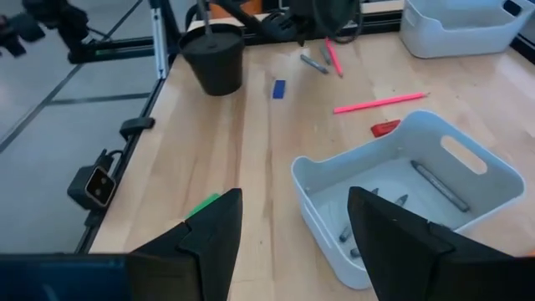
Question: Tap the long pink pencil at pixel (385, 101) on its left side, camera view. Does the long pink pencil at pixel (385, 101) end up farther or closer, relative to the blue eraser at pixel (279, 88)?
[A] farther [B] closer
Answer: [A]

Question: On the horizontal interval spanning the centers of the long pink pencil at pixel (385, 101) and the blue eraser at pixel (279, 88), which end, left or right, is the long pink pencil at pixel (385, 101) at?
[A] right [B] left
Answer: [A]

